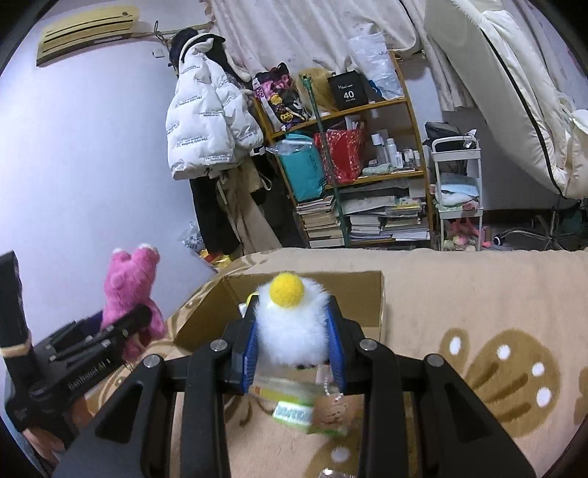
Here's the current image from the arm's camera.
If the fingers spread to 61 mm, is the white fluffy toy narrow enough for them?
Yes.
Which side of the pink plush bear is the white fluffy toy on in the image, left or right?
Right.
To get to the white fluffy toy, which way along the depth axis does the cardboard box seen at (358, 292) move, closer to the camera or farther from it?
Closer.
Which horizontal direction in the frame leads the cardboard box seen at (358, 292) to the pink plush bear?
Left.
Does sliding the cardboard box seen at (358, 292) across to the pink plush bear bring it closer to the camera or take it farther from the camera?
Closer.
